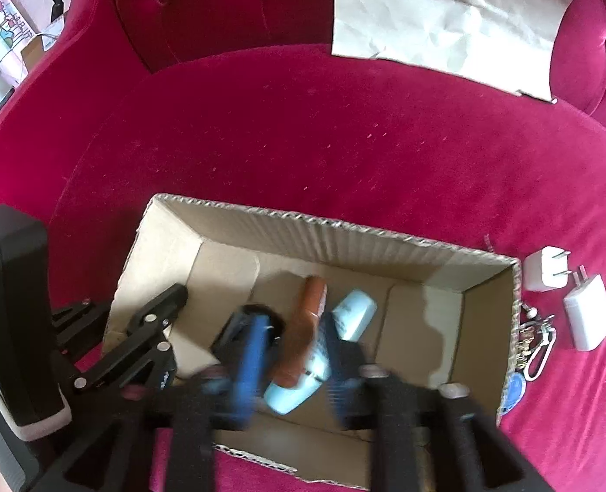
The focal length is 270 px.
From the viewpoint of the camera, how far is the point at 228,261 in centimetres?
19.0

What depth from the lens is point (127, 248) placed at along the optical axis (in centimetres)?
21.3

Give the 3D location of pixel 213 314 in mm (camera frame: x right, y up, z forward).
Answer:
(-63, -49, 179)

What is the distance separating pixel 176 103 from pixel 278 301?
0.283 m

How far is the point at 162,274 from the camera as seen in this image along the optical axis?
0.163 meters

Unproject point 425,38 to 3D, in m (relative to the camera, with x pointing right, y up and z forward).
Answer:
(0.148, 0.249, 0.223)

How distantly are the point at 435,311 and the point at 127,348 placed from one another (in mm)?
184

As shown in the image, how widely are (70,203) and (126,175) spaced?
0.120 m

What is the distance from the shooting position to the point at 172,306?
0.523 feet

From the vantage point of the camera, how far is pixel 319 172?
0.674ft

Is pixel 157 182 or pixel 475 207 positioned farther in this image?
pixel 157 182

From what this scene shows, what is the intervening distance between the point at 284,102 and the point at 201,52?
0.252 m

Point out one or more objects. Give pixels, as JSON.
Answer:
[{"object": "key ring", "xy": [538, 341]}, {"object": "crumpled paper sheet", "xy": [451, 11]}]

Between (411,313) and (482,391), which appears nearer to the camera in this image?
(482,391)

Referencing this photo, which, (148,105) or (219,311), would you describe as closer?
(219,311)

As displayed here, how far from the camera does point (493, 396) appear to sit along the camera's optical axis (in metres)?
0.084

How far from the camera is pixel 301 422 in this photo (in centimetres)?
14.5

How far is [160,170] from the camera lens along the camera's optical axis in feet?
0.784
